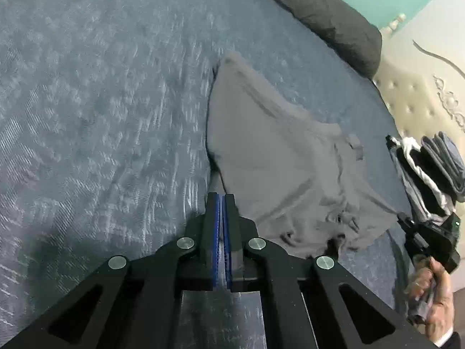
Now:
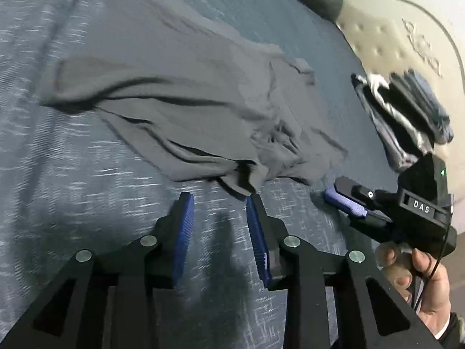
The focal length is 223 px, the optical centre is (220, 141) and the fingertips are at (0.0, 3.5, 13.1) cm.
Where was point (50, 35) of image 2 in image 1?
[173, 121]
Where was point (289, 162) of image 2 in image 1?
[353, 239]
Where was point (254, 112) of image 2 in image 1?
[330, 199]
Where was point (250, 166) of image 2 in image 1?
[336, 245]
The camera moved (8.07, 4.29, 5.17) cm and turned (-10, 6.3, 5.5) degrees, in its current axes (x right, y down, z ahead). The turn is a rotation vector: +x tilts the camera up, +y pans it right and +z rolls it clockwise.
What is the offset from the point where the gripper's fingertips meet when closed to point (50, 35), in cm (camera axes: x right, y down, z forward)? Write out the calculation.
Same point in image 1: (173, 121)
Lens distortion: too large to triangulate
Depth by eye ≈ 12.5 cm
Right of the camera ≈ -13.7 cm
Down from the camera ≈ -8.5 cm
From the fingertips = (right, down, depth) - fingertips = (-13.7, -8.5, 12.5) - (0.0, 3.5, 13.1) = (-13.7, -12.0, -0.6) cm
Between the fingers? no
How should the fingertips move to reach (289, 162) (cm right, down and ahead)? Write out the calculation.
Same point in image 1: (353, 239)
Lens distortion: too large to triangulate
Depth by eye ≈ 21.5 cm
Right of the camera ≈ 7.0 cm
Down from the camera ≈ 2.1 cm
From the fingertips = (right, down, depth) - fingertips = (7.0, 2.1, 21.5) - (0.0, 3.5, 13.1) = (7.0, -1.4, 8.4) cm
Between the fingers? no
